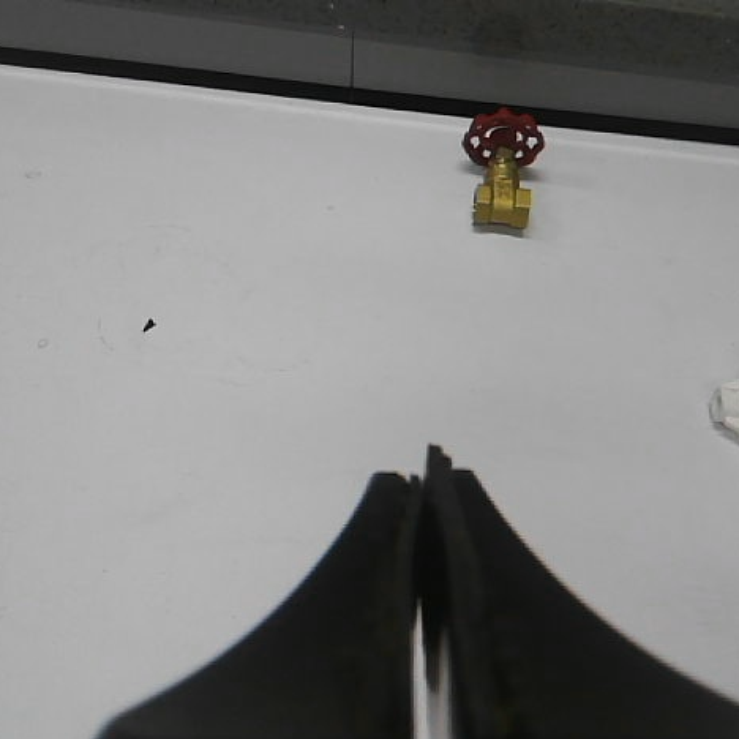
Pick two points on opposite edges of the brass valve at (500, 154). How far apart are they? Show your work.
Real size ≈ 7.1 cm
Opposite edges: (486, 224), (510, 112)
Size in the image = √((510 - 486)² + (224 - 112)²) = 115 px
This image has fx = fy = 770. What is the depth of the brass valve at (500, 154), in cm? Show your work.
Depth = focal length × real size / size in the image = 770 × 7.1 / 115 = 47.5 cm
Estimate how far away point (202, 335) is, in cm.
40.8
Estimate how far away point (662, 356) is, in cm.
42.9
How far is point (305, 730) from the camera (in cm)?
5.6
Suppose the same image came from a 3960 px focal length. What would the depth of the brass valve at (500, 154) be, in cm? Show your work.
Depth = focal length × real size / size in the image = 3960 × 7.1 / 115 = 244.5 cm
